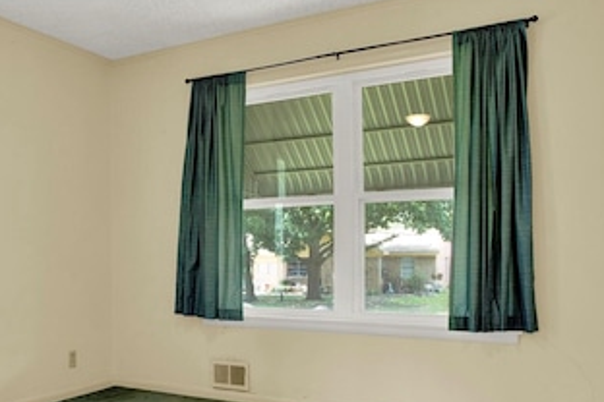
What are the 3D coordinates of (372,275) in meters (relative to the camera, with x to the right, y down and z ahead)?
(0.45, 0.52, 4.22)

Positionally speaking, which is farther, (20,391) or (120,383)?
(120,383)

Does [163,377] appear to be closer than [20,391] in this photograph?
No

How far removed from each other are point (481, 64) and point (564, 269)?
4.21ft

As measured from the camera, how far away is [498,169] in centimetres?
384

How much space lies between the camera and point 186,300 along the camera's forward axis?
176 inches

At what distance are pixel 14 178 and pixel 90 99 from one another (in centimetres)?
110

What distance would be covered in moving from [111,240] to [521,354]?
3.15 metres

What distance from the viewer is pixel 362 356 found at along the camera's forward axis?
13.5 ft

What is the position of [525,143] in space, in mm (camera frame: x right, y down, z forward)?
(1225, -295, 3846)

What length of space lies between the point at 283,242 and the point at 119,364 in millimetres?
1769

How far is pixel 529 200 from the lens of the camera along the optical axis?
12.5 ft

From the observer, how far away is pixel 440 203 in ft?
13.5

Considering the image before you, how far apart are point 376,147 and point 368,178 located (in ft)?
0.68

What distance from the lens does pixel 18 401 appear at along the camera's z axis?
12.6 feet

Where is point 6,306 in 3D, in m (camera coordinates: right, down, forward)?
(-2.03, 0.71, 3.85)

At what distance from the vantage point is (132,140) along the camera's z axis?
16.4 feet

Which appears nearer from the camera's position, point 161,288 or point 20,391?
point 20,391

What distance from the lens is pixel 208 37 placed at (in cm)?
473

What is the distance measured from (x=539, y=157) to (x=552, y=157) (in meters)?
0.07

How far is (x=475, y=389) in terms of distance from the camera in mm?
3852
